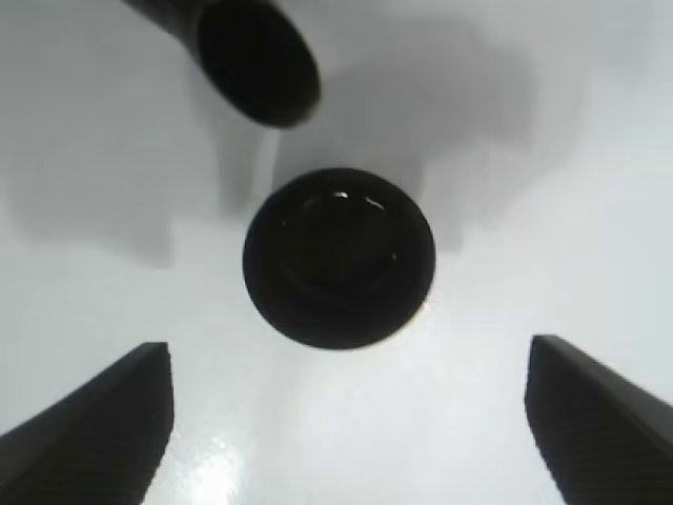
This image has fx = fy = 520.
the teacup, width
=> 5.9cm.
What's the range from the camera to the teacup?
=> 16.6cm.
